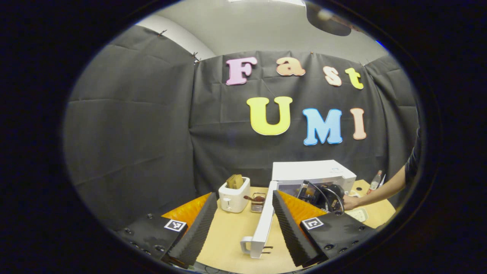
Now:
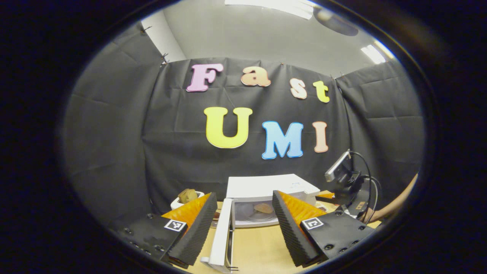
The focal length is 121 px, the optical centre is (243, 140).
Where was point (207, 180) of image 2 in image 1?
[252, 166]
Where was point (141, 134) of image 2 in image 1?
[187, 127]
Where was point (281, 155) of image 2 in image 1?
[322, 141]
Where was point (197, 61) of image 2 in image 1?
[229, 56]
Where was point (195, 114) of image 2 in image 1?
[239, 105]
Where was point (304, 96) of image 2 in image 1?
[339, 83]
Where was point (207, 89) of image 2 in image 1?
[246, 82]
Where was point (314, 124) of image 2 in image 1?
[352, 110]
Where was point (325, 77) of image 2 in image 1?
[355, 64]
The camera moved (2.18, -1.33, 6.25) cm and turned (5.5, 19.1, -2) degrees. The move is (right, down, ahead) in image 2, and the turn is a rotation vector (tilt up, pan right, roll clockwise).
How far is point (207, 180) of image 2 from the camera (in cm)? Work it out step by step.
Same point in image 1: (252, 166)
Lens distortion: too large to triangulate
Depth by eye ≈ 80.3 cm
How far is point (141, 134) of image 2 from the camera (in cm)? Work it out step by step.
Same point in image 1: (187, 127)
Lens distortion: too large to triangulate
Depth by eye ≈ 68.6 cm
